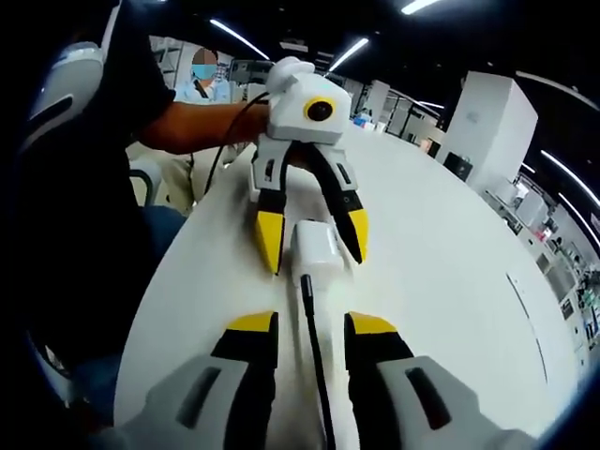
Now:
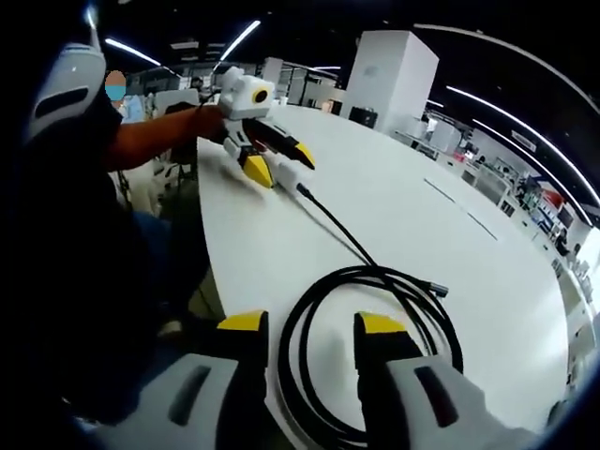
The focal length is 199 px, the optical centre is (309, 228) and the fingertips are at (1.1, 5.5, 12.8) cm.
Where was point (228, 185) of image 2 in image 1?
[241, 234]
